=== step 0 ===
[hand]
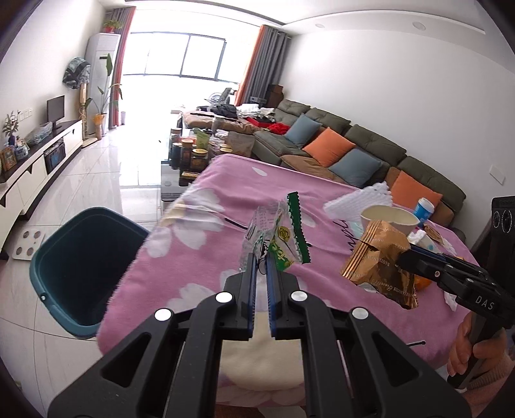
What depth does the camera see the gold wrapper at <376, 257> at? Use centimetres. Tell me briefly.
The depth is 13.7 cm.
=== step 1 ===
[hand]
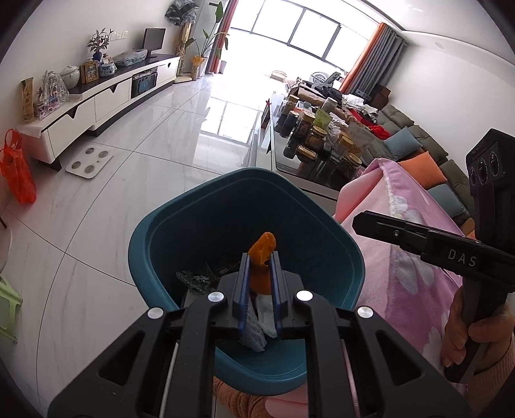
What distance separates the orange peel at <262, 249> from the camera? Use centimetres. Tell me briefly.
11.8 cm or so.
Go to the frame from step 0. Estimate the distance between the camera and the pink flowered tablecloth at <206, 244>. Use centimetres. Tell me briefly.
Approximately 20.7 cm.
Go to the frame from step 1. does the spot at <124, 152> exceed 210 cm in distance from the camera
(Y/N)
N
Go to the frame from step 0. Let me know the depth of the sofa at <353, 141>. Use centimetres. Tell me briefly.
The sofa at <353, 141> sits about 178.5 cm away.
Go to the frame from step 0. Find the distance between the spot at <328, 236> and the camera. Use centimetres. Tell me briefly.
Looks like 29.0 cm.
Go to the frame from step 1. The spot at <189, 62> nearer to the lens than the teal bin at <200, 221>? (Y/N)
N
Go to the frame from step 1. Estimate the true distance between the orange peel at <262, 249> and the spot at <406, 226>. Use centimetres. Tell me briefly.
My estimate is 10.5 cm.
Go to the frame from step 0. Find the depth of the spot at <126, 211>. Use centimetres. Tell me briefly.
120.5 cm, roughly.
